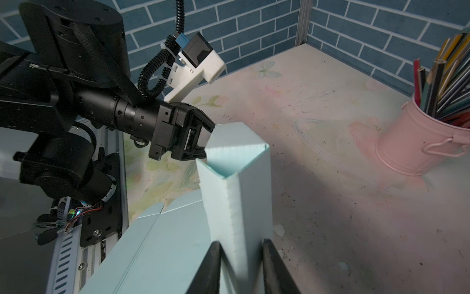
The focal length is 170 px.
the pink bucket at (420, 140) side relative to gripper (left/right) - Right.
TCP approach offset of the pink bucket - 0.180 m.
